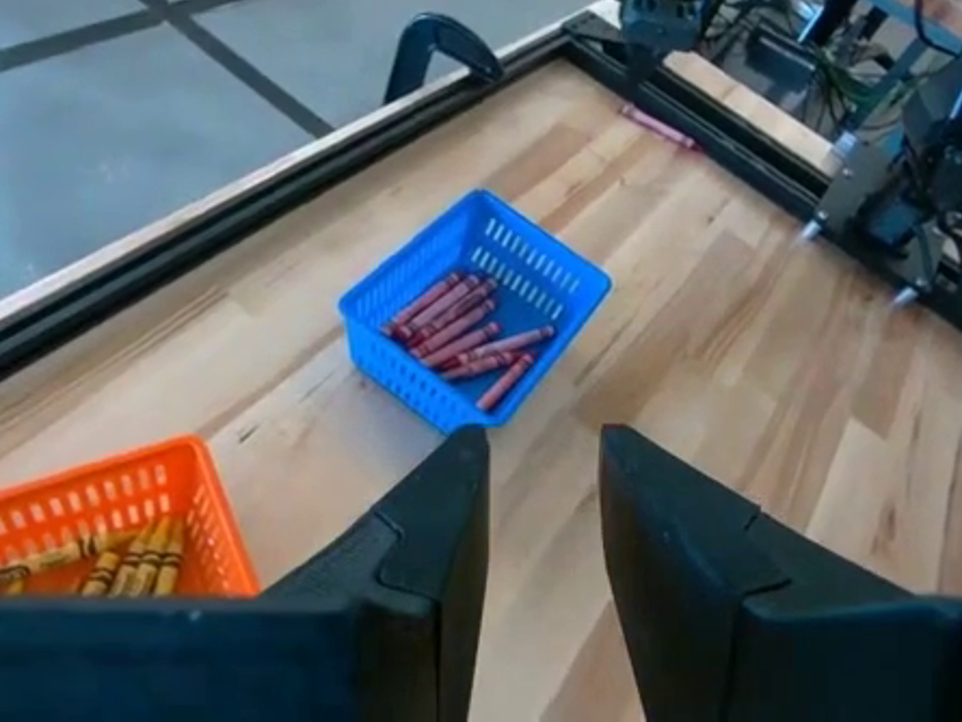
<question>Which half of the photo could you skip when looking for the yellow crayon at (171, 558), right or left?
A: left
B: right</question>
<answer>B</answer>
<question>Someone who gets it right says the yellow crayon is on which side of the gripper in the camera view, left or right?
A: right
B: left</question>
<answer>B</answer>
